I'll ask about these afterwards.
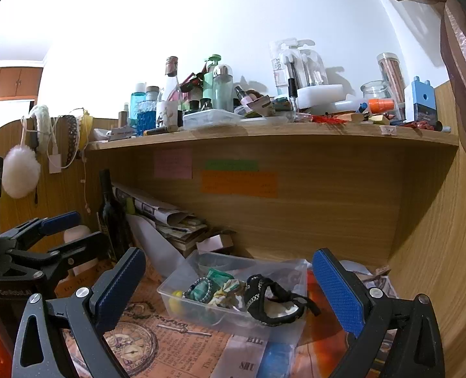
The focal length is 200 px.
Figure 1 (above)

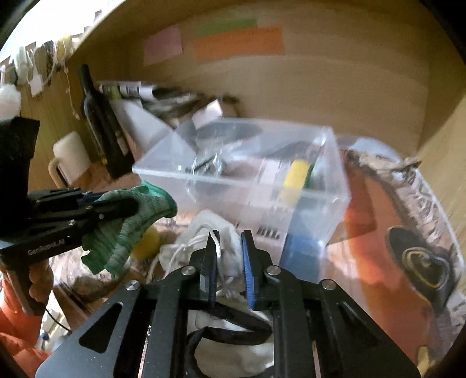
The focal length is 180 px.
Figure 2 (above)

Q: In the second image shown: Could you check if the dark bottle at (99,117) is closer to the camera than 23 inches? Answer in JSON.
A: {"answer": true}
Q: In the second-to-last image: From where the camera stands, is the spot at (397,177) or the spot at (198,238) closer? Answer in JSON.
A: {"answer": "spot at (397,177)"}
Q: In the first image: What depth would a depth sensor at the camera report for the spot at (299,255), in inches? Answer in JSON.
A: {"answer_in": 18.6}
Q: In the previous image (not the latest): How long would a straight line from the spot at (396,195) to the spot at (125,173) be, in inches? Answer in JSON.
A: {"answer_in": 30.5}
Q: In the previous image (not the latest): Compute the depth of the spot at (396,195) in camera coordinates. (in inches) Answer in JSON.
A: {"answer_in": 13.7}
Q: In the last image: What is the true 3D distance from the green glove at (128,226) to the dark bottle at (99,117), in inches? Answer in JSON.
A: {"answer_in": 11.9}
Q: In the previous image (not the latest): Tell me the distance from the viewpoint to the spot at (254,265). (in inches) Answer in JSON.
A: {"answer_in": 16.2}
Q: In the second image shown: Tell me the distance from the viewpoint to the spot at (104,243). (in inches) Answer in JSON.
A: {"answer_in": 4.8}
